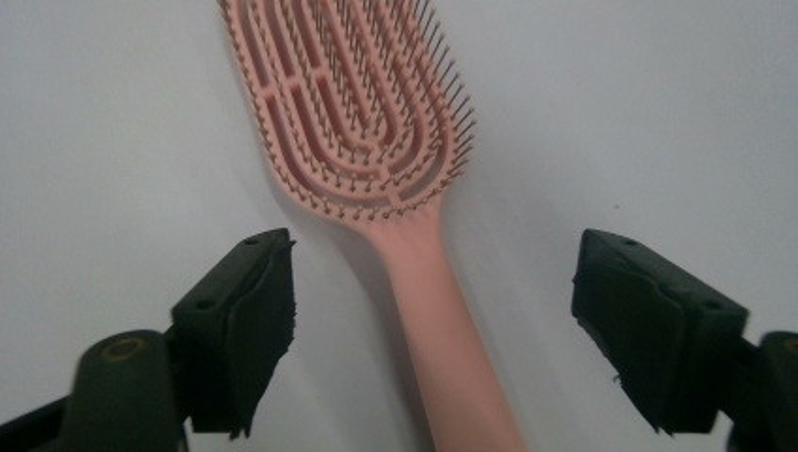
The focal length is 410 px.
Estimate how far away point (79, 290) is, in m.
0.137
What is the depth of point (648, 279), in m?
0.072
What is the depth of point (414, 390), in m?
0.149
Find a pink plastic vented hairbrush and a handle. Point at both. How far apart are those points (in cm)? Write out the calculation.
Pink plastic vented hairbrush: pixel (362, 106), depth ≈ 14.8 cm
Handle: pixel (467, 407), depth ≈ 13.4 cm
Difference across the image ≈ 10.9 cm
Depth difference = 14.8 - 13.4 = 1.4 cm
Straight-line distance = √(difference across the image² + depth difference²) = √(10.9² + 1.4²) = 11.0 cm
